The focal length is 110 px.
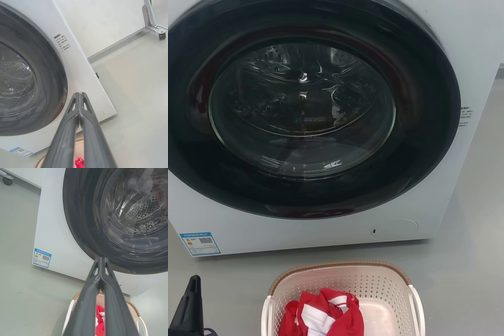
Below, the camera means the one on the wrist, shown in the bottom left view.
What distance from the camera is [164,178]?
11.63 inches

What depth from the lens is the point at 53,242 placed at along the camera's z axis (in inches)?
18.27

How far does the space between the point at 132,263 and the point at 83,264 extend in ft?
0.70

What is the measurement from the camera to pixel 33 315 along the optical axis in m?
0.43

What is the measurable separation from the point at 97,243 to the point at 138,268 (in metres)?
0.20

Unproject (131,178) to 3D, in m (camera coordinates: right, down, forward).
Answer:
(0.133, -0.208, 0.309)

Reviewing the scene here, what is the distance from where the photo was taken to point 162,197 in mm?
329

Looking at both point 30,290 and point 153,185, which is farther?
point 30,290

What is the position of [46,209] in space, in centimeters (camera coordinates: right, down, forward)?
(-11.8, -13.3, 38.4)

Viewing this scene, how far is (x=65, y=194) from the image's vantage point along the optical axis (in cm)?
32.6

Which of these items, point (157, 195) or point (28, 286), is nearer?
point (157, 195)

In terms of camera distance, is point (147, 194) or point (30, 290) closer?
point (147, 194)

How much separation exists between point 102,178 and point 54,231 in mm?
236

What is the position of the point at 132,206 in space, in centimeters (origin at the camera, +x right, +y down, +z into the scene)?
(16.3, -15.4, 36.9)

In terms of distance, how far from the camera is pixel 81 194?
0.32 meters

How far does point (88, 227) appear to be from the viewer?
38.2cm

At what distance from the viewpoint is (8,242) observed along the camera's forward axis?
1.879 feet

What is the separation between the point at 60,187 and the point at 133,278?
49.5cm

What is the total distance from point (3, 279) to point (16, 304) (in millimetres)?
111

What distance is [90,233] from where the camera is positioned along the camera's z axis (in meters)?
0.40

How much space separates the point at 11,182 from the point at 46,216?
76.0 cm
